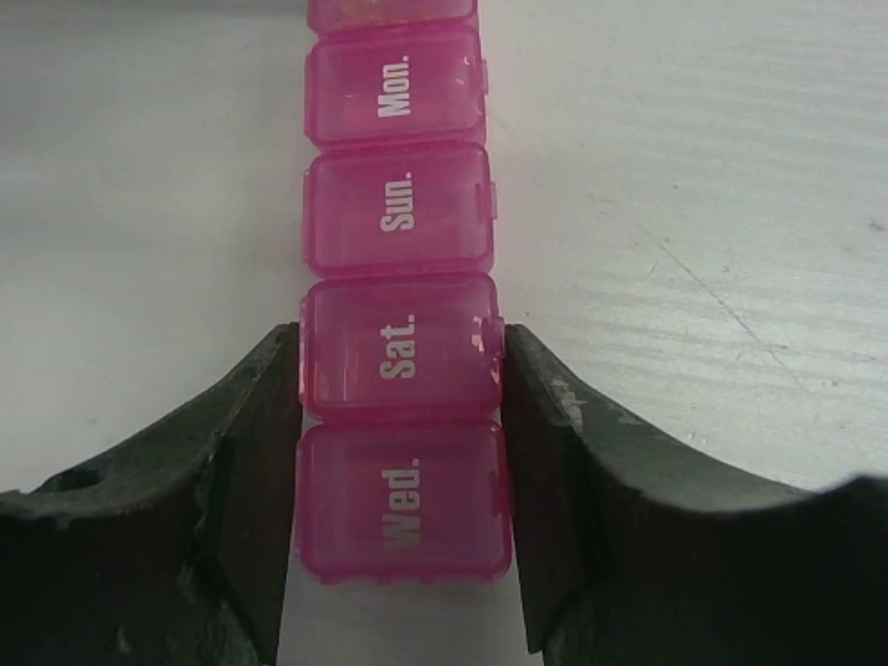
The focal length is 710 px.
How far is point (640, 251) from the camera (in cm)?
15.5
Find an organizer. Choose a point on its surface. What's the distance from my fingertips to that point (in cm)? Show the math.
Where the fingertips would meet: pixel (403, 339), depth ≈ 14.9 cm
Organizer: pixel (400, 350), depth ≈ 13.5 cm
Ahead = object depth - fingertip depth = 13.5 - 14.9 = -1.4 cm
Right of the fingertips ≈ 0.0 cm
Down from the fingertips ≈ 0.0 cm
Straight-line distance = √(ahead² + right² + down²) = √((-1.4)² + 0.0² + 0.0²) = 1.4 cm
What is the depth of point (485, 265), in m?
0.140
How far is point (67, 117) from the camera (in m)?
0.192
